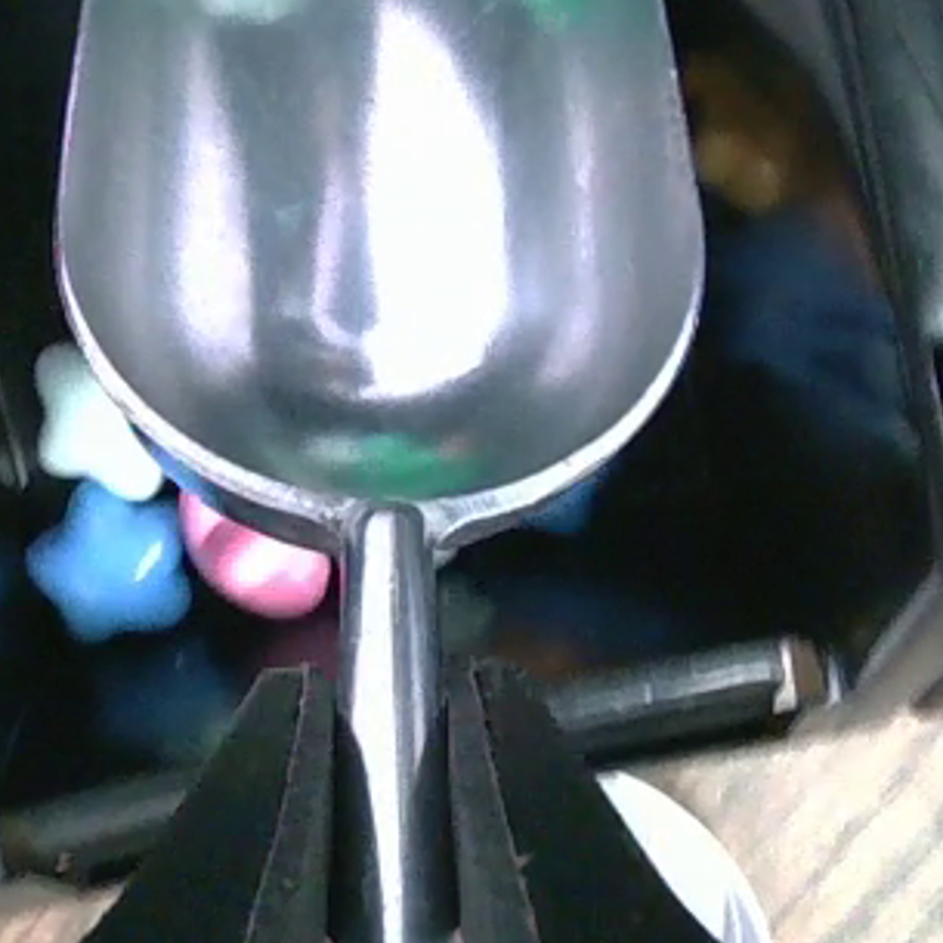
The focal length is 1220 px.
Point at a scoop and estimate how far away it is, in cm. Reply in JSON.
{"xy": [384, 230], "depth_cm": 12.0}
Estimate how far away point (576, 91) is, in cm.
12.6
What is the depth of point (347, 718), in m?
0.084
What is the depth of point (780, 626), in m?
0.139
